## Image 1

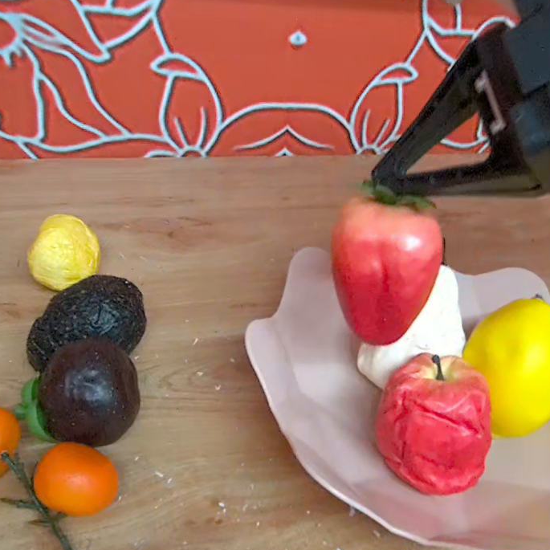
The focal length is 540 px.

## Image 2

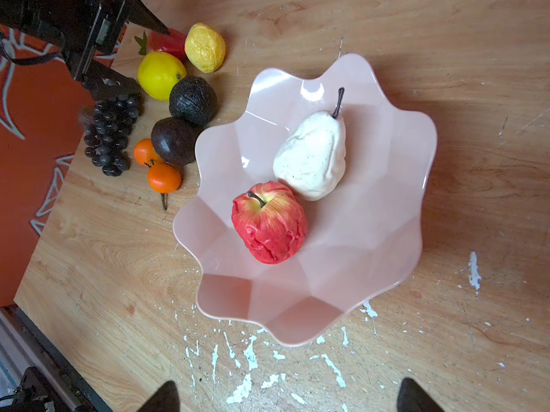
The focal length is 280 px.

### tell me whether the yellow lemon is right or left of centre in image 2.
Left.

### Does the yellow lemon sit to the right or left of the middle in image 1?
Right.

